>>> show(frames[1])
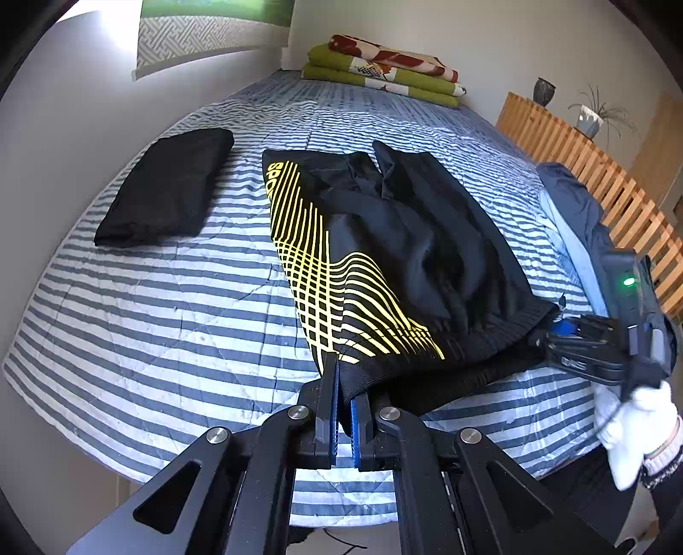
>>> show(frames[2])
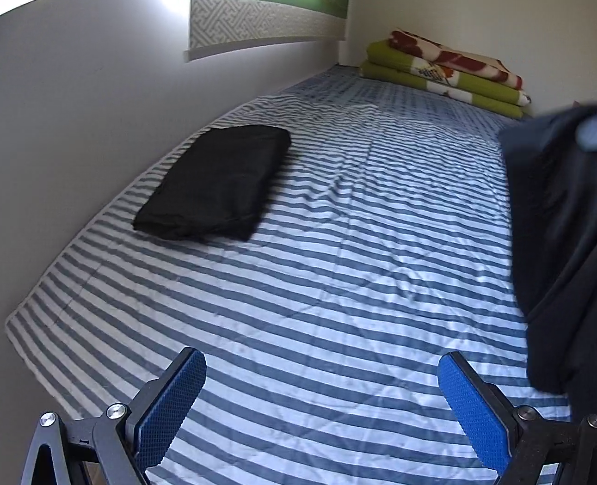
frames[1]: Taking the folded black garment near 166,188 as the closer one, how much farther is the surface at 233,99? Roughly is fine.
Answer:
410 mm
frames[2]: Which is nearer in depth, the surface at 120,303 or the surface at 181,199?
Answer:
the surface at 120,303
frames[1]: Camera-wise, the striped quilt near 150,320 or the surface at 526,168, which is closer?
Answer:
the striped quilt near 150,320
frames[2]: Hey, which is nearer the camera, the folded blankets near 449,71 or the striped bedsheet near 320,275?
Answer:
the striped bedsheet
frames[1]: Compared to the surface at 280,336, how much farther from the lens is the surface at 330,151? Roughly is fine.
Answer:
246 mm
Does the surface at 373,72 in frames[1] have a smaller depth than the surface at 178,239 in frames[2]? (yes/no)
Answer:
no
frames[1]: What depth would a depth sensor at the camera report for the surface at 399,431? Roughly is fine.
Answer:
73 mm
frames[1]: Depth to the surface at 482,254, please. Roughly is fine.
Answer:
330 mm
